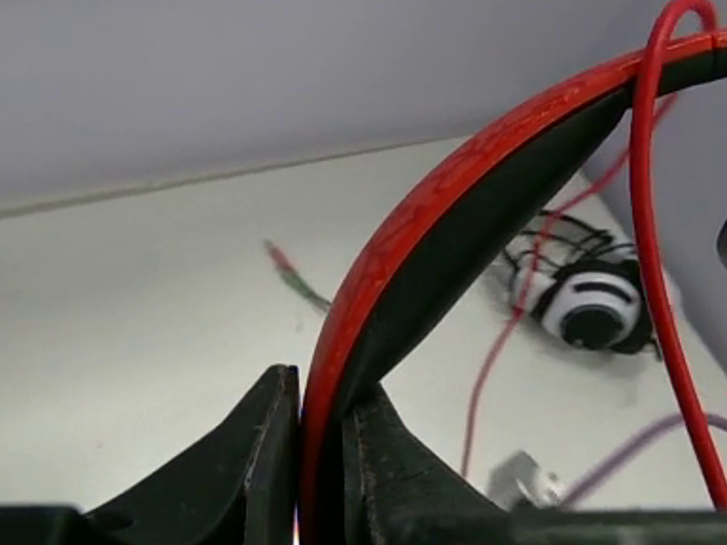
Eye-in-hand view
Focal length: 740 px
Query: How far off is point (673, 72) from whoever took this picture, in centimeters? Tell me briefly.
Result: The distance from the camera to point (673, 72) is 11.3 cm.
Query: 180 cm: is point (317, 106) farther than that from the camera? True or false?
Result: False.
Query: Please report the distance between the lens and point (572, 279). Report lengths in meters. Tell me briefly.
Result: Looking through the camera, point (572, 279) is about 0.736 m away.
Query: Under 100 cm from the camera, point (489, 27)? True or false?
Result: True.
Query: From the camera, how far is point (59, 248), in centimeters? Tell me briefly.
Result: From the viewpoint of this photo, point (59, 248) is 68.1 cm away.
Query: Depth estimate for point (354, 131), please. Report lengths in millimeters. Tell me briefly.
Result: The camera is separated from point (354, 131) by 850 mm.
